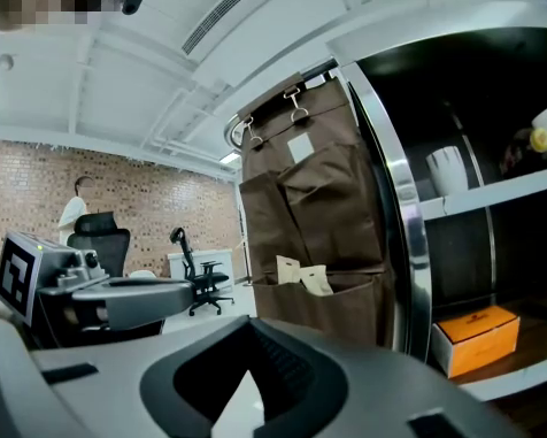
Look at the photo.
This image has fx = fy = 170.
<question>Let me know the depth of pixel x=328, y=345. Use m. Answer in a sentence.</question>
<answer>The depth is 0.06 m.</answer>
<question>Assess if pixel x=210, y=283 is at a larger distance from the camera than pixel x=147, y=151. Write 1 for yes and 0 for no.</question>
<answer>0</answer>
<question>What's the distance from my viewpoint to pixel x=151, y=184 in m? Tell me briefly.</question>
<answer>2.40 m from the camera.</answer>
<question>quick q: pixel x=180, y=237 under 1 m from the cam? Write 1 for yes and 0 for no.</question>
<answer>0</answer>
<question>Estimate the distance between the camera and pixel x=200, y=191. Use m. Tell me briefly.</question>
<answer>About 3.16 m from the camera.</answer>
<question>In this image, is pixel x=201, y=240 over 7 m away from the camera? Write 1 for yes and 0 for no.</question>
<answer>0</answer>
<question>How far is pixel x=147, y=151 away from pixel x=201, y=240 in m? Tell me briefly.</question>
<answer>1.83 m</answer>
